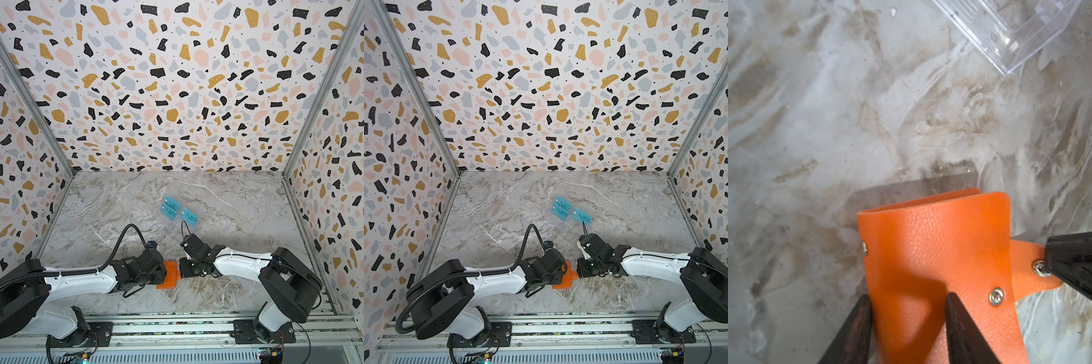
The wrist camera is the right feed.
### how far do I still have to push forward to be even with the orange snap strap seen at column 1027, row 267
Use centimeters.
2.2 cm along the approach axis.

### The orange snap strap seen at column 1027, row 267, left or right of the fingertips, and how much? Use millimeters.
Roughly 68 mm to the right.

